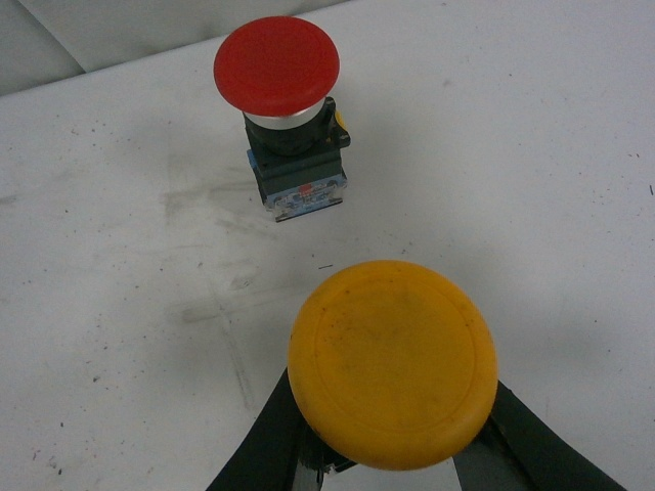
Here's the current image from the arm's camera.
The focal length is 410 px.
Question: Is the distance from the camera to the red switch at (277,67) smaller than the distance from the camera to pixel (198,104)? Yes or no?
Answer: Yes.

Question: The yellow button at (391,362) vs pixel (73,168), which is nearer the lens?
Answer: yellow button at (391,362)

Question: Which one is more distant from the lens: pixel (105,117) or pixel (242,29)?
Answer: pixel (105,117)

Question: Is pixel (597,344) located more distant from the camera compared to pixel (496,451)? Yes or no?
Answer: Yes.

Question: Please tell me the depth of pixel (425,419) as seen from the camera. Measure in millimetres. Digits only.
Answer: 64

